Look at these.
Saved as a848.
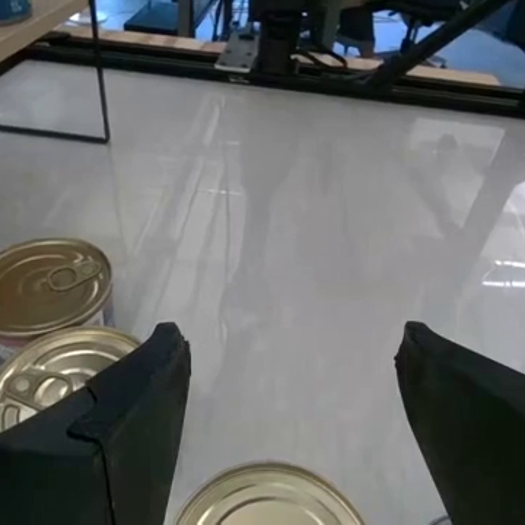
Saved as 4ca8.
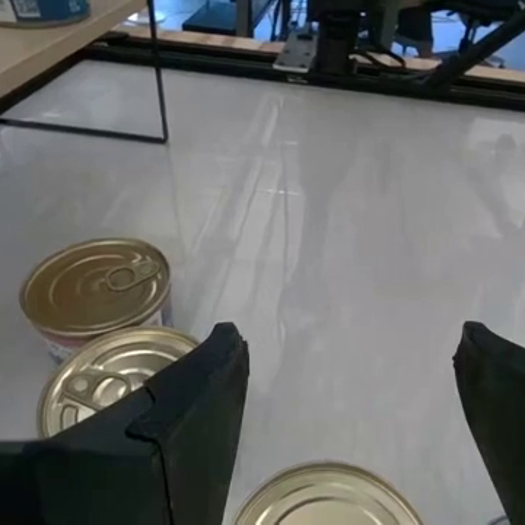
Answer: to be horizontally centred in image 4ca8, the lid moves right.
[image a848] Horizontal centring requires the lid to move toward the right.
